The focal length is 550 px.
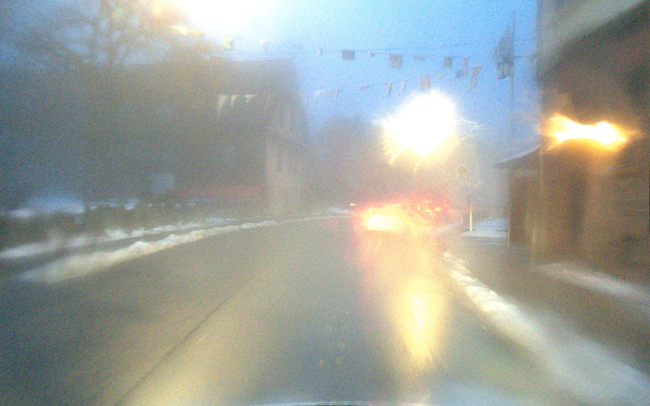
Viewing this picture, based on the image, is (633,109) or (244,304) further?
(633,109)

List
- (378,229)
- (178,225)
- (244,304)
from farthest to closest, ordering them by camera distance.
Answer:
(378,229), (178,225), (244,304)

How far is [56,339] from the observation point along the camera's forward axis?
558cm

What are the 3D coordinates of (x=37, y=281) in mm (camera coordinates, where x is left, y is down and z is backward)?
(4750, 1259, -8854)

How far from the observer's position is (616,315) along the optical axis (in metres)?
7.17

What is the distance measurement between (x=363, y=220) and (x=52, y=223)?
39.5 feet

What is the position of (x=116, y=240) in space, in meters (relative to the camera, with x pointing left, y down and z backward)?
(5.97, 1.08, -15.28)

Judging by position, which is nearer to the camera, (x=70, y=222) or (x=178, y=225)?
(x=70, y=222)

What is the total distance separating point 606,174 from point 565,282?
262cm

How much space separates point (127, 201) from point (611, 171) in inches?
612

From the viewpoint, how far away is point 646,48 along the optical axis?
9.81m

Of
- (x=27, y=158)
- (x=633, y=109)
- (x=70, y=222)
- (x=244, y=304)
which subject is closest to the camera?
(x=244, y=304)

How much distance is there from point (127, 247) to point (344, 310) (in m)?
7.08

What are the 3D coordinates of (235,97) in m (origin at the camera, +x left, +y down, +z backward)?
(3.47, -3.55, -20.05)

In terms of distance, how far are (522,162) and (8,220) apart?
517 inches

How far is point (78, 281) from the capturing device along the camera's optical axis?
9.25 meters

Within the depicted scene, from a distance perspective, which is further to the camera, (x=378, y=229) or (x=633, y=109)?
(x=378, y=229)

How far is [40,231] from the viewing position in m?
12.7

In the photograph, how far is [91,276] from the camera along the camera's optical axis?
31.7ft

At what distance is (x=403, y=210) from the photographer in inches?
870

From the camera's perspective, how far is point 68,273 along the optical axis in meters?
9.40

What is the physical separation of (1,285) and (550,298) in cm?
854

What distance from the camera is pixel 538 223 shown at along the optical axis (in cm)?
1712
